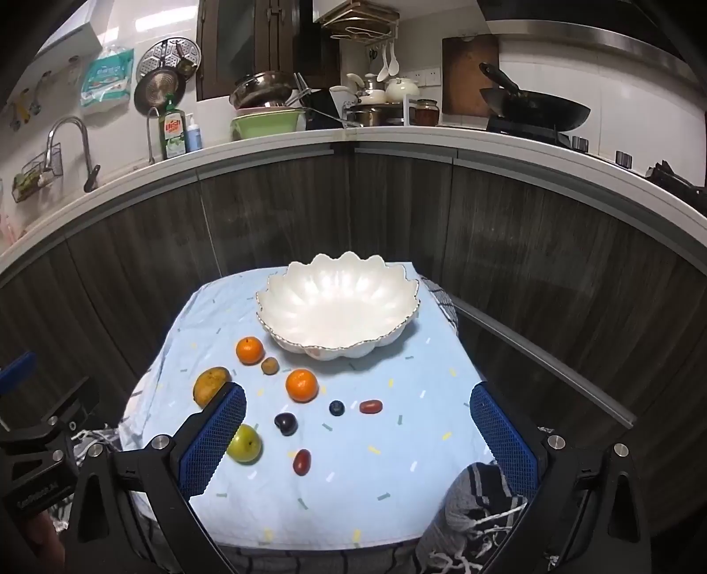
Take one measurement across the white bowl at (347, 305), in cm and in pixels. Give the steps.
Actual size ≈ 26.9 cm
Edge pixels: (257, 312), (418, 299)
Size in pixels = √((418 − 257)² + (312 − 299)²) = 162 px
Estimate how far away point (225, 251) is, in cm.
66.5
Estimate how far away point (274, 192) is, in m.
0.672
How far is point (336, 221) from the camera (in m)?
0.844
